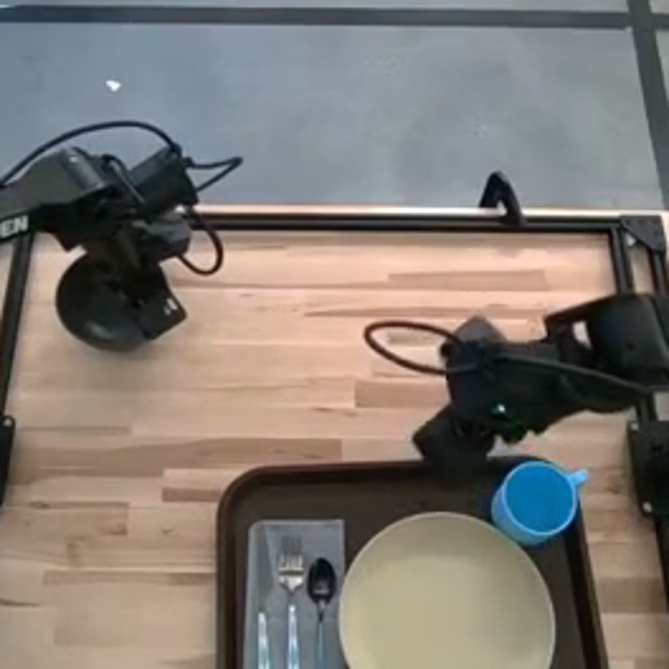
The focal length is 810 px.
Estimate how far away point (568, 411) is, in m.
0.658
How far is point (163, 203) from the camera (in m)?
0.847
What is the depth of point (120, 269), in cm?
88.8
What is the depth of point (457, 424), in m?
0.706
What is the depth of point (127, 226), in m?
0.848
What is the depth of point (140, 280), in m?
0.926
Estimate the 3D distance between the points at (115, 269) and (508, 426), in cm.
45.2
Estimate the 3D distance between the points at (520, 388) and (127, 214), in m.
0.423
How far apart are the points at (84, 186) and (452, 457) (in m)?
0.418
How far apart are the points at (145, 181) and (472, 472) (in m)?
0.436
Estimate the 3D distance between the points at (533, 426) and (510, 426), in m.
0.023
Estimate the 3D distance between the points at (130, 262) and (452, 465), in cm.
42.1
